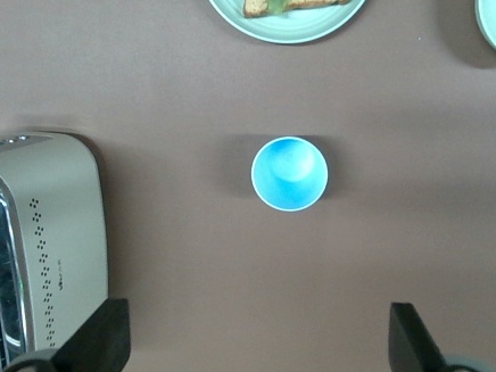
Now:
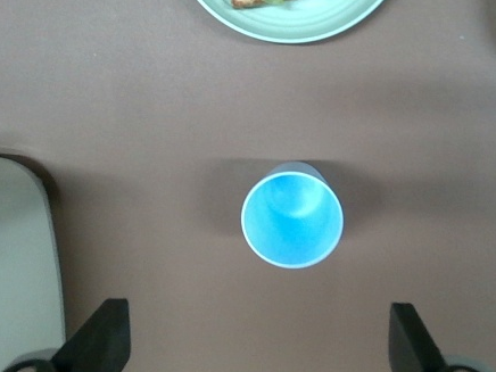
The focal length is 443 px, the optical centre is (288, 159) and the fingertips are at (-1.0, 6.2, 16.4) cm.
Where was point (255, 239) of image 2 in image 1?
[262, 189]
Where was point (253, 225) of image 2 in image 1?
[261, 180]
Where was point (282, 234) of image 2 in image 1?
[283, 188]
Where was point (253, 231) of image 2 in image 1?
[261, 184]
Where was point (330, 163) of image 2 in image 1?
[319, 137]
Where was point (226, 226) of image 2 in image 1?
[239, 188]
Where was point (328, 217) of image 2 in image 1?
[317, 174]
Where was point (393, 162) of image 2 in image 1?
[367, 135]
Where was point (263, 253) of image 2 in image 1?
[268, 201]
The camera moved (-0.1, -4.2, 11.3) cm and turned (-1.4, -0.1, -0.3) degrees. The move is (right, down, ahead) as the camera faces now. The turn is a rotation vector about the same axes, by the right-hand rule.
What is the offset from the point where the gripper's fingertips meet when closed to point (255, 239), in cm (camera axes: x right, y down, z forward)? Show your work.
Match in image 1: (262, 189)
Lens distortion: small
Without the rotation = (262, 189) rotated by (1.4, 0.1, 0.3) degrees = (263, 178)
Shift in y = 178 - 239 = -61 px
Pixels from centre = 178 - 159 = 19 px
Depth = (focal length * move down - pixels from centre * move ahead) / shift = (443 * (-4.2) - 19 * 11.3) / (-61) = (-1860.6 - 214.7) / (-61) = -2075.3 / (-61) = 34.0 cm
Right of the camera = (x - centre x) * depth / focal length = (255 - 288) * 34.0 / 443 = -2.5 cm
Down from the camera = (y - centre y) * depth / focal length = (239 - 159) * 34.0 / 443 = 6.1 cm
Offset = (right, down, depth) - fingertips = (-2.5, 6.1, 34.0) - (-1.0, 6.2, 16.4) = (-1.5, -0.1, 17.6) cm
Between the fingers? no
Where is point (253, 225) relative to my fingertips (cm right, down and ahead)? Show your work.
Match in image 1: (261, 180)
Lens distortion: small
Without the rotation = (261, 180) rotated by (1.4, 0.1, 0.3) degrees = (262, 169)
Shift in y = 169 - 225 = -56 px
Pixels from centre = 169 - 159 = 10 px
Depth = (focal length * move down - pixels from centre * move ahead) / shift = (443 * (-4.2) - 10 * 11.3) / (-56) = (-1860.6 - 113) / (-56) = -1973.6 / (-56) = 35.2 cm
Right of the camera = (x - centre x) * depth / focal length = (253 - 288) * 35.2 / 443 = -2.8 cm
Down from the camera = (y - centre y) * depth / focal length = (225 - 159) * 35.2 / 443 = 5.2 cm
Offset = (right, down, depth) - fingertips = (-2.8, 5.2, 35.2) - (-1.0, 6.2, 16.4) = (-1.8, -1.0, 18.8) cm
Between the fingers? no
